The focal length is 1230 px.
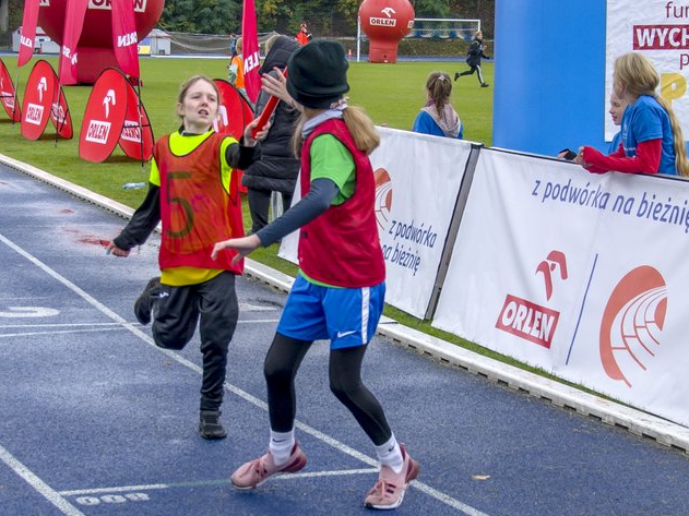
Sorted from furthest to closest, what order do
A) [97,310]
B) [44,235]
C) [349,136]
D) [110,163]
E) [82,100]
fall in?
[82,100]
[110,163]
[44,235]
[97,310]
[349,136]

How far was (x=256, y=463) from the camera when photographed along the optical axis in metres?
5.62

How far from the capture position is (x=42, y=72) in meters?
23.8

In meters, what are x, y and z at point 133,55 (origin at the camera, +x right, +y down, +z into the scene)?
(-2.96, -2.87, 17.65)

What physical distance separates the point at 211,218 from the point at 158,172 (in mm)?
441

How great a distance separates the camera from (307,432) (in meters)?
6.50

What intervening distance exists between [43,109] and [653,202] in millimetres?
17909

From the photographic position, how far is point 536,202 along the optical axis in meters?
7.96

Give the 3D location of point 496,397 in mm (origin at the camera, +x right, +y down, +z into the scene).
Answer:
(889, 820, 7181)

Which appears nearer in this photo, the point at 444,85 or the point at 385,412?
the point at 385,412

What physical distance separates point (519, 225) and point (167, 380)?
2.47 meters

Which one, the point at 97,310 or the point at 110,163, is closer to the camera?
the point at 97,310

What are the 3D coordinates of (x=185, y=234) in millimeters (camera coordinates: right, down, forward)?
(-810, -125, 6403)

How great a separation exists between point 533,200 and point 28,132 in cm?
1684

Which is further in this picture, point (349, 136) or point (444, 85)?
point (444, 85)

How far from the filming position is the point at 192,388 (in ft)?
24.2

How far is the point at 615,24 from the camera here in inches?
411

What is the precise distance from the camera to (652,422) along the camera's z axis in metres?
6.43

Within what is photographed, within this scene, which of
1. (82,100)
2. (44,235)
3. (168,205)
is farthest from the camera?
(82,100)

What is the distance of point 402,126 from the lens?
2415cm

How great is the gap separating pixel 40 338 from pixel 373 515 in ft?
12.9

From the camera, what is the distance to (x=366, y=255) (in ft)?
17.2

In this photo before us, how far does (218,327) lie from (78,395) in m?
1.26
